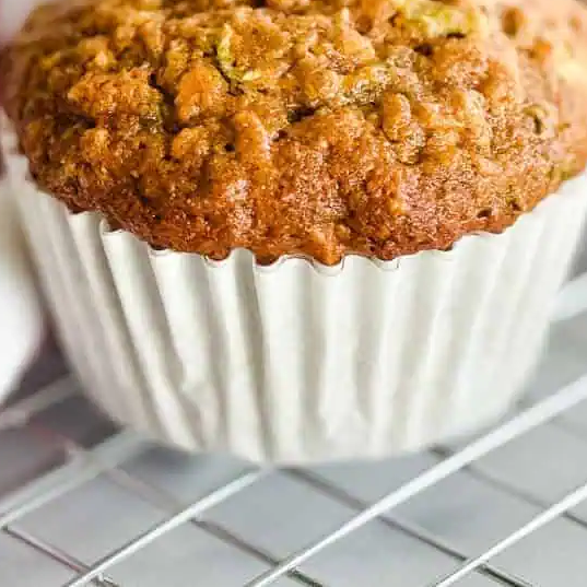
From the lens, the muffin @ (305, 175) is about 26.4 cm away.
From the viewpoint of this photo, the surface at (338, 444) is 28.5 cm away.
Relative to the camera, the white fluted paper liner @ (301, 331) sits at a depth of 27.2 cm.
From the viewpoint of this photo, the surface at (370, 126) is 26.7 cm away.
Seen from the camera, the surface at (75, 233) lies at a depth of 27.3 cm.
